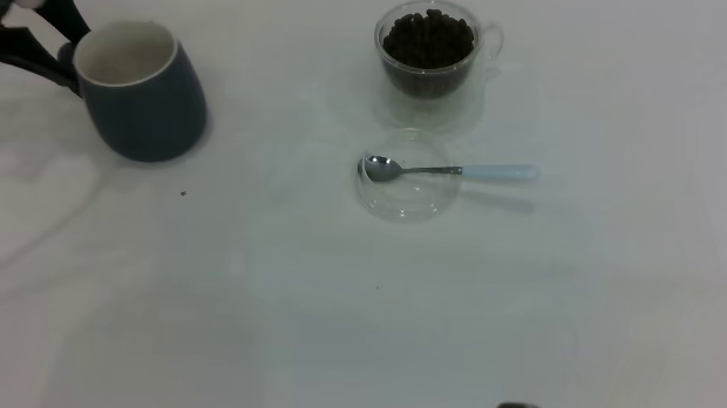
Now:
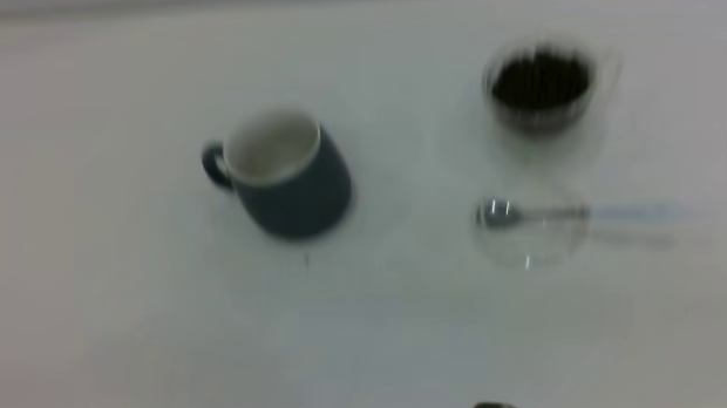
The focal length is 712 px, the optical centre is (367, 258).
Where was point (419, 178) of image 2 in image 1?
[305, 128]
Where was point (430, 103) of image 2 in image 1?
[323, 59]
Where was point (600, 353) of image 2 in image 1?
[462, 299]
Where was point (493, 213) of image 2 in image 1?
[373, 163]
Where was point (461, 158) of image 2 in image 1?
[348, 113]
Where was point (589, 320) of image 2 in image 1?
[454, 269]
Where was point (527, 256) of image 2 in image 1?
[402, 207]
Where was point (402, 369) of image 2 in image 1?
[272, 305]
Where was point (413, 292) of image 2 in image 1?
[290, 233]
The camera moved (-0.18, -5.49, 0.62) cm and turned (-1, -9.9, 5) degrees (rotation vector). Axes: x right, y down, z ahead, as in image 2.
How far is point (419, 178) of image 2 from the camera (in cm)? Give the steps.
Match in image 1: (305, 128)
Lens distortion: small
Without the rotation = (305, 128) rotated by (1, 9.9, -5) degrees = (416, 116)
Parallax in y = 116 - 178 = -62 px
Pixels from centre = 116 - 258 = -142 px
Depth = (focal length · move down - pixels from centre · move ahead) / parallax = (712 · (-5.49) - (-142) · 0.62) / (-62) = (-3908.88 - (-88.04)) / (-62) = -3820.84 / (-62) = 61.6 cm
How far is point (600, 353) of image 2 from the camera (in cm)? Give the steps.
Match in image 1: (462, 299)
Lens distortion: small
Without the rotation = (462, 299) rotated by (1, 9.9, -5) degrees = (594, 274)
Parallax in y = 274 - 353 = -79 px
Pixels from centre = 274 - 258 = 16 px
Depth = (focal length · move down - pixels from centre · move ahead) / parallax = (712 · (-5.49) - 16 · 0.62) / (-79) = (-3908.88 - 9.92) / (-79) = -3918.8 / (-79) = 49.6 cm
